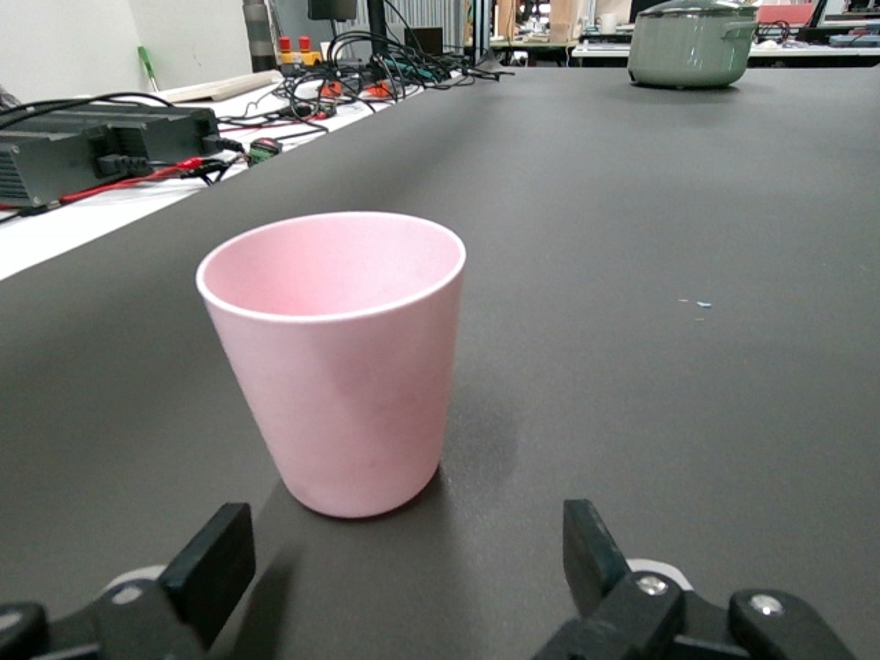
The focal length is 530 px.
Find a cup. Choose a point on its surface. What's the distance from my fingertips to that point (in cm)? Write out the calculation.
Where the fingertips would meet: pixel (410, 537), depth: about 16.4 cm
Cup: pixel (338, 358), depth: about 13.1 cm
Forward = object depth - fingertip depth = 13.1 - 16.4 = -3.3 cm
Right of the fingertips: about -1.6 cm
Down from the fingertips: about -5.7 cm
Straight-line distance = sqrt(forward^2 + right^2 + down^2) = sqrt((-3.3)^2 + (-1.6)^2 + (-5.7)^2) = 6.8 cm
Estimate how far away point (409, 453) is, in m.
0.17
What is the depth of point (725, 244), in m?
0.37
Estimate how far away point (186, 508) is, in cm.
17.9
